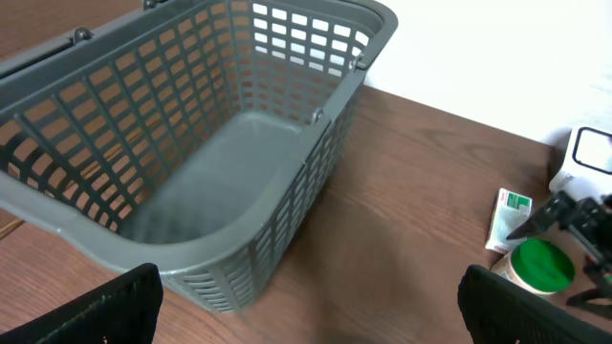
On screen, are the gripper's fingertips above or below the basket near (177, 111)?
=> below
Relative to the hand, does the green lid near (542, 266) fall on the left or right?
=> right
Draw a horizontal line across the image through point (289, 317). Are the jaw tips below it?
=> no
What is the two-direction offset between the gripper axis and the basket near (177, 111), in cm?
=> left by 20.3 centimetres and down by 5.3 centimetres
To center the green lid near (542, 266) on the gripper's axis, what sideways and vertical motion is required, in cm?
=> right by 29.7 centimetres and down by 20.6 centimetres
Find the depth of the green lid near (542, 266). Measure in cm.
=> around 39.0 centimetres
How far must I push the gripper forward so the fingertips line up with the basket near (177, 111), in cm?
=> around 39.7 centimetres
